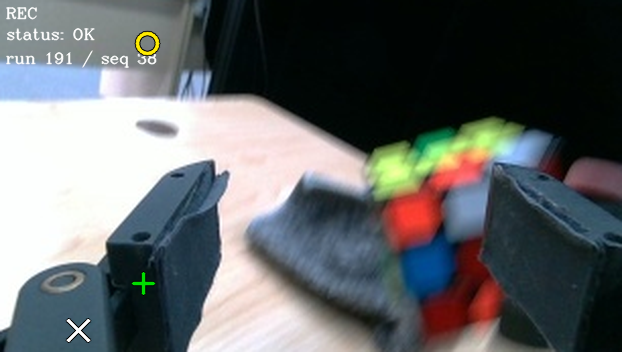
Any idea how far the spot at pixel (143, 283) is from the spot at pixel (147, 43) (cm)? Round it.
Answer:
about 196 centimetres
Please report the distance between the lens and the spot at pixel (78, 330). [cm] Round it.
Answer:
about 6 centimetres
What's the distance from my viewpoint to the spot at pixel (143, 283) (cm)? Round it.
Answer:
about 7 centimetres
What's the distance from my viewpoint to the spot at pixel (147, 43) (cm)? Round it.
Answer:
about 183 centimetres
